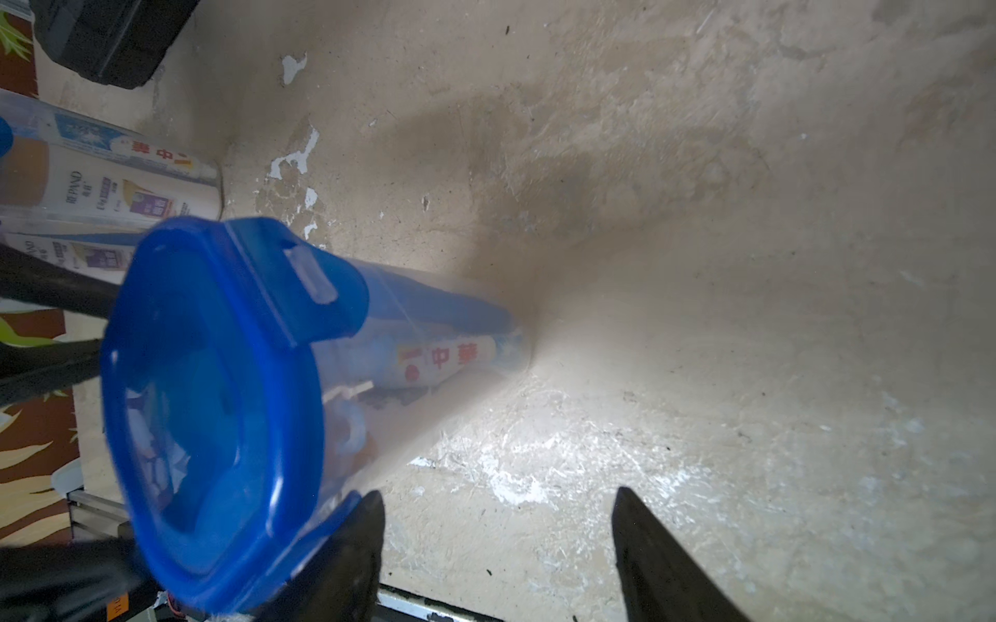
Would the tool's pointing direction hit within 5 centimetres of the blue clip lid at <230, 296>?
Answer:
no
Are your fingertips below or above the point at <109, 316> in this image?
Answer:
below
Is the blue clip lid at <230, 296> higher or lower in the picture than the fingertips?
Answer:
higher
